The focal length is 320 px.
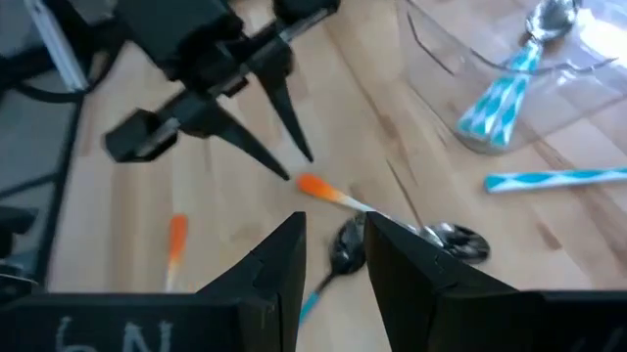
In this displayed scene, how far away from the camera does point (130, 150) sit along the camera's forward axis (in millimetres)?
201

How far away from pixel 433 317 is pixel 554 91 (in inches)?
13.22

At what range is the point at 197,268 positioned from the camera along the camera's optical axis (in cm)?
29.2

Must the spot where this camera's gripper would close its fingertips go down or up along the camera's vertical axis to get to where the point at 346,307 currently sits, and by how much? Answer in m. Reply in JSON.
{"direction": "down", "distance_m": 0.086}

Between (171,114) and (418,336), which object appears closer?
(418,336)

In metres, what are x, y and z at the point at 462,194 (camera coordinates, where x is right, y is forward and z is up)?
(0.129, 0.272, -0.018)

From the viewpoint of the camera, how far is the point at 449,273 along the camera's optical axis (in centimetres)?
6.6

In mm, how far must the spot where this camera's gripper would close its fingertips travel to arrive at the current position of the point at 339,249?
156

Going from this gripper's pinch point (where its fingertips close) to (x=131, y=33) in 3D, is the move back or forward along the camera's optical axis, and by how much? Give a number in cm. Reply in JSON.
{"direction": "forward", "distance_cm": 5.4}

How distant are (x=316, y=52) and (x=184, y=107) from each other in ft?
0.833

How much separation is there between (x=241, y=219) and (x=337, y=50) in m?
0.247

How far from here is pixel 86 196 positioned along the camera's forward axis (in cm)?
37.1

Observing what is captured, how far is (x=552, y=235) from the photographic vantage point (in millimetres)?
239

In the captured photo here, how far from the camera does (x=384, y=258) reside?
0.086 meters

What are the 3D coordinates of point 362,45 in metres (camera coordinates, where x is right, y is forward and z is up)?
(0.064, 0.401, 0.161)

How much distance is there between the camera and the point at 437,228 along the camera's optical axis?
25.4 cm

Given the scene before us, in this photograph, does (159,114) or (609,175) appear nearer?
(159,114)

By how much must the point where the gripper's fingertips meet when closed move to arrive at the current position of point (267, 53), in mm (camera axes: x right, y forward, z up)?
(-39, 101, 97)

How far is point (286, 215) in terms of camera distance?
0.299 m

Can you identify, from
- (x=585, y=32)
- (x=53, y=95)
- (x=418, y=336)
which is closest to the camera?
(x=418, y=336)

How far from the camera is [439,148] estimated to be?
0.300m

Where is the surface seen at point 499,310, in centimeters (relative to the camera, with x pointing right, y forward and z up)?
(2.7, 4.5, -2.0)

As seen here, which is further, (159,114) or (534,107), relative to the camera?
(534,107)

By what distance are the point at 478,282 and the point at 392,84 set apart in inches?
12.66

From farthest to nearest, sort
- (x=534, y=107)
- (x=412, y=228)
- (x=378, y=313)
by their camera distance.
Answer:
(x=534, y=107), (x=412, y=228), (x=378, y=313)

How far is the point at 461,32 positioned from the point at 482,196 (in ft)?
0.706

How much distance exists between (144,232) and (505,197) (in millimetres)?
340
